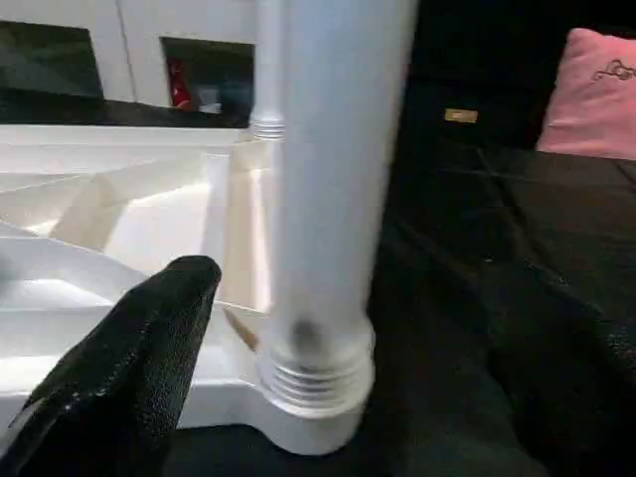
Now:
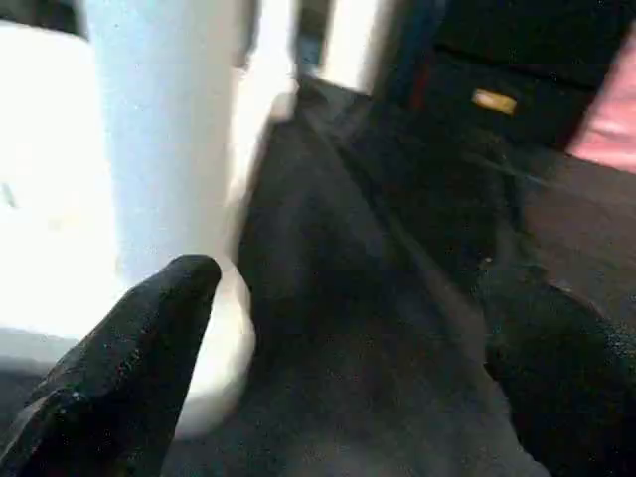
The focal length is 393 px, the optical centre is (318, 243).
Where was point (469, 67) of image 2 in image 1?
[433, 88]
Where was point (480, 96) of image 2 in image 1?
[450, 113]
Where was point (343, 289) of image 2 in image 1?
[406, 305]
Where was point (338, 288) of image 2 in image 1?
[401, 305]
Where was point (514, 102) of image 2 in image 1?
[476, 113]
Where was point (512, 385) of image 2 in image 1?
on the gripper
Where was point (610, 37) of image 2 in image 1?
[548, 46]
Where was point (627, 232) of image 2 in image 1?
[610, 209]
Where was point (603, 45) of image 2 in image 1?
[544, 53]
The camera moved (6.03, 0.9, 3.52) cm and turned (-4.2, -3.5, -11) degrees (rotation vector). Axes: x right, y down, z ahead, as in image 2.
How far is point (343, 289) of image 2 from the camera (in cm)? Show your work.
Match in image 1: (406, 305)
Lens distortion: small
Without the rotation = (406, 305) rotated by (4.2, 3.5, 11) degrees = (420, 295)
Shift in x = 420 - 343 = 77 px
Pixels from centre = 420 - 318 = 102 px
Depth = (focal length * move right - pixels from centre * move ahead) / shift = (393 * 6.03 - 102 * 3.52) / 77 = (2369.79 - 359.04) / 77 = 2010.75 / 77 = 26.1 cm
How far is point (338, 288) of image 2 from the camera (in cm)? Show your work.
Match in image 1: (401, 305)
Lens distortion: small
Without the rotation = (401, 305) rotated by (4.2, 3.5, 11) degrees = (415, 294)
Shift in x = 415 - 338 = 77 px
Pixels from centre = 415 - 318 = 97 px
Depth = (focal length * move right - pixels from centre * move ahead) / shift = (393 * 6.03 - 97 * 3.52) / 77 = (2369.79 - 341.44) / 77 = 2028.35 / 77 = 26.3 cm
